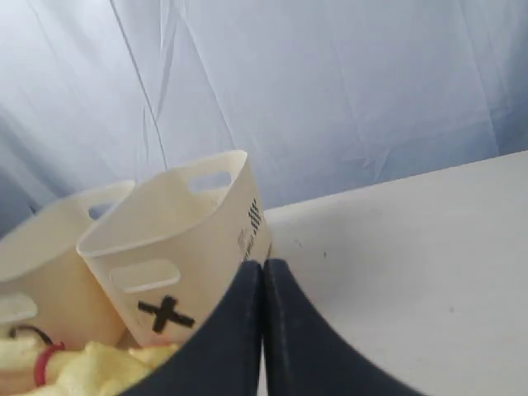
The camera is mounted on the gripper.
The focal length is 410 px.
How far away along the pointing direction is the long-necked rubber chicken at <35, 369> from the gripper fingertips?
=> 23.1 cm
Does the long-necked rubber chicken at <35, 369> lie left or right of the jaws?
=> Left
Homework: given the wrist camera view, must the robot's hand move up or down to point directly at the long-necked rubber chicken at <35, 369>?
=> Down
